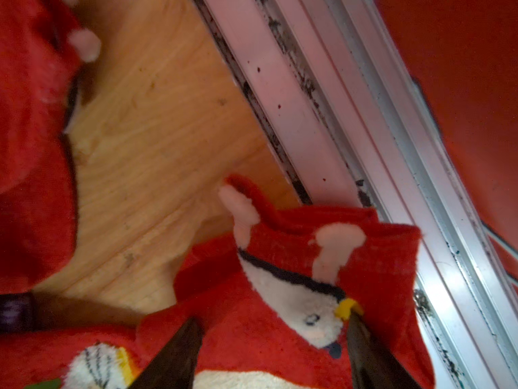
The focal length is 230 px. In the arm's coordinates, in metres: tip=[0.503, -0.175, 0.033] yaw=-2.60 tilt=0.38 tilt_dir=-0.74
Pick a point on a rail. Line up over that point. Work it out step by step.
Rail: at (308, 105)
Spot straight below the gripper: (275, 329)
Error right in the picture ≈ 0.012 m
Error up in the picture ≈ 0.092 m
Picture right, in the arm's axes = (cos(yaw), sin(yaw)) = (cos(-2.60), sin(-2.60)) = (-0.857, -0.516)
Picture up, in the arm's axes = (-sin(yaw), cos(yaw)) = (0.516, -0.857)
Move = error right · picture right + error up · picture up = 0.012 · (-0.857, -0.516) + 0.092 · (0.516, -0.857) = (0.037, -0.085) m
Goal = tip + move = (0.503, -0.175) + (0.037, -0.085) = (0.540, -0.260) m
Distance to move = √(0.037² + (-0.085)²) = 0.093 m
Lined up to begin with (within 0.02 m)? 0.093 ≥ 0.02, so no
